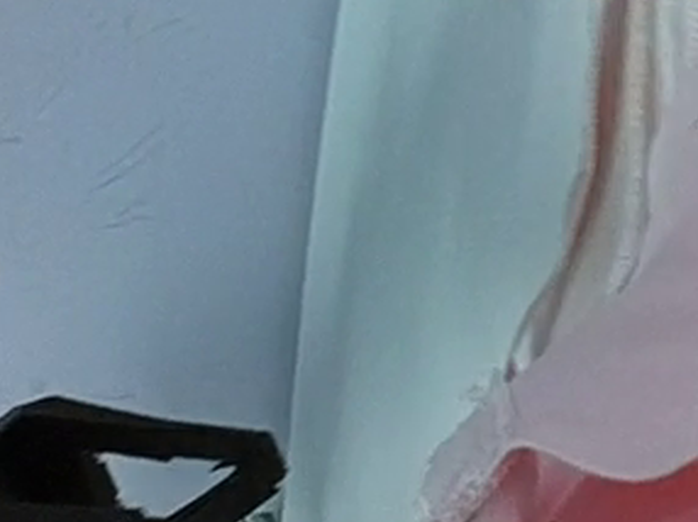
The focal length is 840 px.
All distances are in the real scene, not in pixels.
The direct distance between the point at <189, 176> and the point at <442, 64> works out to 19.8 cm.
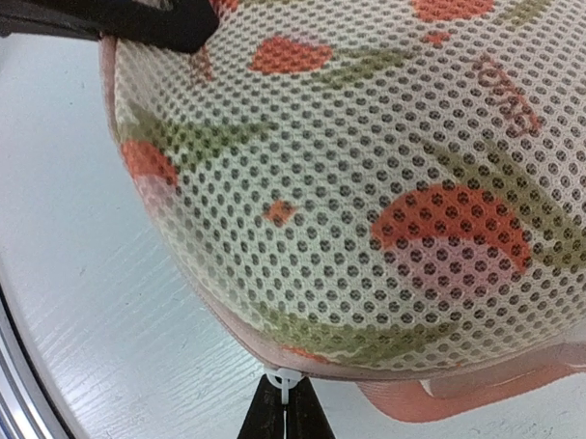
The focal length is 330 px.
The direct distance between the point at <481, 397> and the point at <290, 363> works out to 9.3 cm.
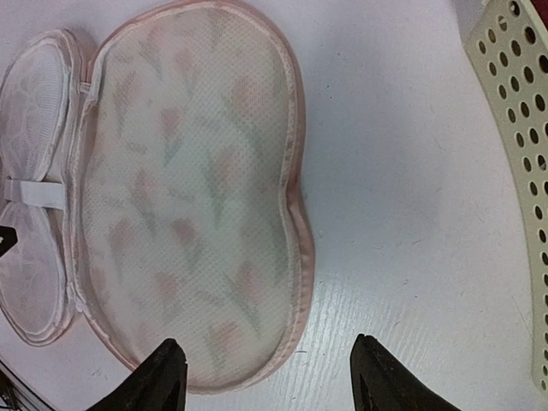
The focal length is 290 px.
The direct distance between the point at <485, 182> and the point at <209, 283> works out to 19.7 cm.
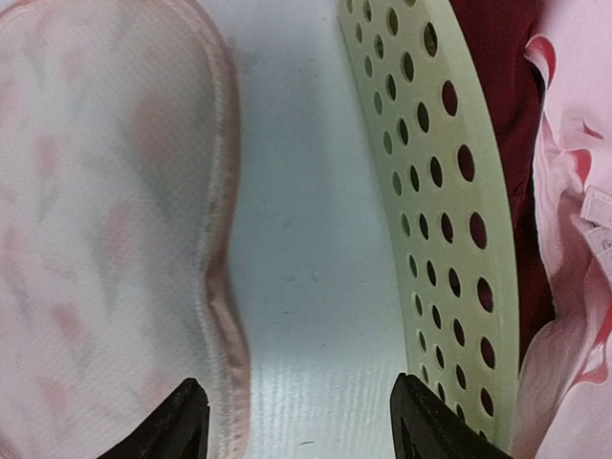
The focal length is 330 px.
The direct distance between the point at <235, 45> and the point at <186, 434> works out to 14.8 cm.
